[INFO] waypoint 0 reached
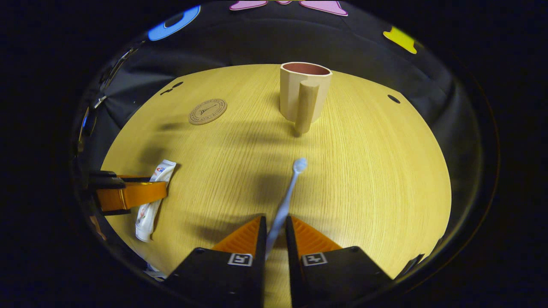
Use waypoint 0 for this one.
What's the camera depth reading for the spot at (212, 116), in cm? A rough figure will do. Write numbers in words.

twenty-five centimetres

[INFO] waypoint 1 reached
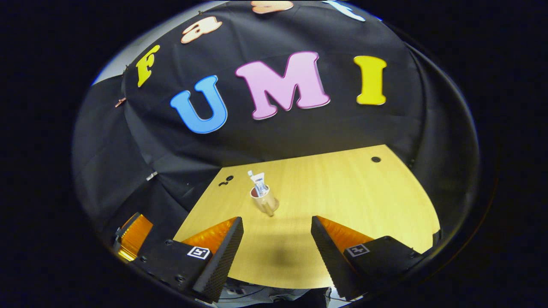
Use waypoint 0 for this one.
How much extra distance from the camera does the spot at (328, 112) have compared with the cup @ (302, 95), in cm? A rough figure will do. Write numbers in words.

ten centimetres

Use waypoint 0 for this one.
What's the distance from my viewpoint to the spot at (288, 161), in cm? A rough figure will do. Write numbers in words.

nineteen centimetres

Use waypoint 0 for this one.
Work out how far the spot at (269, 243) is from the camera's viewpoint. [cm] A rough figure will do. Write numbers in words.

twelve centimetres

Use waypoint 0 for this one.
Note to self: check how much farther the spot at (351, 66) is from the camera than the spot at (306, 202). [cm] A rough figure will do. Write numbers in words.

twenty centimetres

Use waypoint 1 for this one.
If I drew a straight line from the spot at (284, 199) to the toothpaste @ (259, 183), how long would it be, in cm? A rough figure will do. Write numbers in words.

eighteen centimetres

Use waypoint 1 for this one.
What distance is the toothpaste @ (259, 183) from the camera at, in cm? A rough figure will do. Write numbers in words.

forty-six centimetres

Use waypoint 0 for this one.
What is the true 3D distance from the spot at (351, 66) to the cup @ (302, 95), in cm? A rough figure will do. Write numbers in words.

forty-seven centimetres

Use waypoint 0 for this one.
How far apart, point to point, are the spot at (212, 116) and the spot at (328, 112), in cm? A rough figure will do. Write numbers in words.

twenty-three centimetres

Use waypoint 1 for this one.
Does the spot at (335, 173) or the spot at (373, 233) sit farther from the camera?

the spot at (335, 173)

